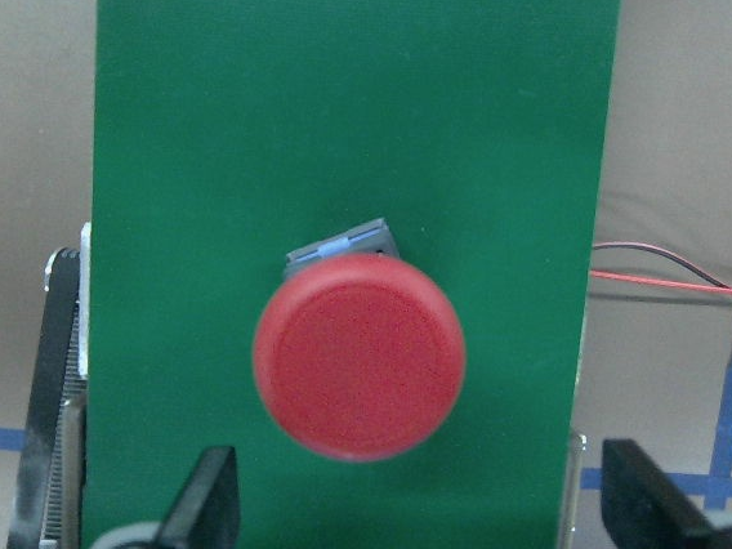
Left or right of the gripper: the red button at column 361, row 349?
left
